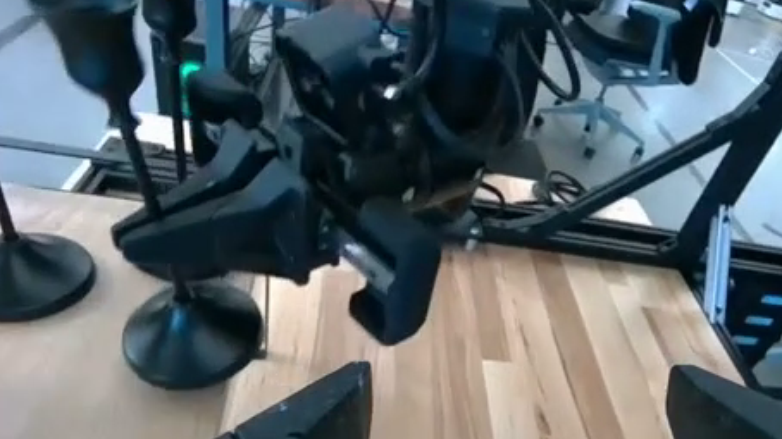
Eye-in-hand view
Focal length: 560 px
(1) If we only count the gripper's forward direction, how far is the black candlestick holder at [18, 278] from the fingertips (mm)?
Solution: 189 mm.
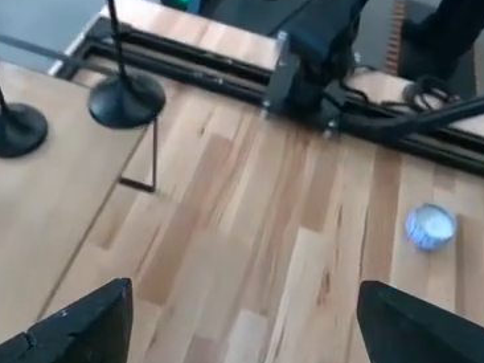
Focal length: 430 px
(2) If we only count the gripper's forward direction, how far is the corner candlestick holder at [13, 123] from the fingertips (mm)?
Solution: 335 mm.
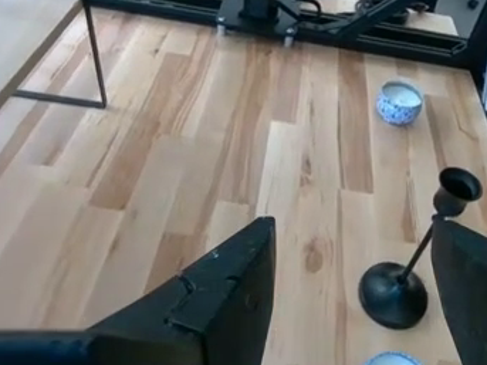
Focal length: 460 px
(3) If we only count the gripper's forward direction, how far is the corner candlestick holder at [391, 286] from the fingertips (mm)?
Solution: 278 mm.
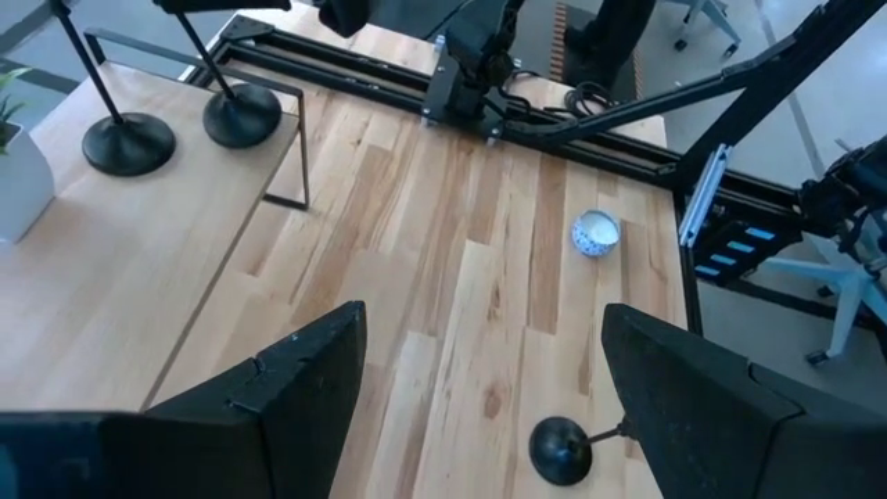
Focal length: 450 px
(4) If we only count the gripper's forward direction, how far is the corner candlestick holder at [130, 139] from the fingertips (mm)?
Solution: 290 mm.
